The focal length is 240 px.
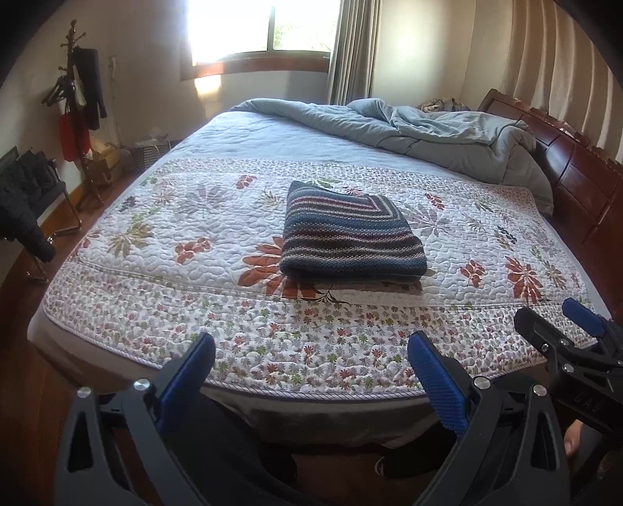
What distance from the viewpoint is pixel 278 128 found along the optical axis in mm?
1155

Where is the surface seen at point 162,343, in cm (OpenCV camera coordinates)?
(-22.4, 11.9, 29.7)

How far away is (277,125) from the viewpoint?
118.6 centimetres

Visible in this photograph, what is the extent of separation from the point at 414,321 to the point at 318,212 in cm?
26.4

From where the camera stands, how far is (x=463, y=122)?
2.852 feet

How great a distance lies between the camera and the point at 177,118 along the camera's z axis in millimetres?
1758

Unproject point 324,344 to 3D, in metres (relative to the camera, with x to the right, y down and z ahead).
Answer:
(0.020, 0.117, 0.337)

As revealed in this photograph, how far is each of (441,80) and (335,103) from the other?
1093mm

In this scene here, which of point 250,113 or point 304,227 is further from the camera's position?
point 250,113

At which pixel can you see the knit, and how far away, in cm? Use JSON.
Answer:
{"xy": [352, 238], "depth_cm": 41.0}

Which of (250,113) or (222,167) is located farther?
(250,113)

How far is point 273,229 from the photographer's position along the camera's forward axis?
0.510 metres

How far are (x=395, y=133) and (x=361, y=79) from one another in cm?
101.5

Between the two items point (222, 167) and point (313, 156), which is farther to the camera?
point (313, 156)

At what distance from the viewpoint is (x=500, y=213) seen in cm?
67.5

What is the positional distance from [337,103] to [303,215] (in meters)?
1.760

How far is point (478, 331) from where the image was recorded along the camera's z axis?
35.9 centimetres

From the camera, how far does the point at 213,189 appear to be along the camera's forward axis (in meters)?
0.622
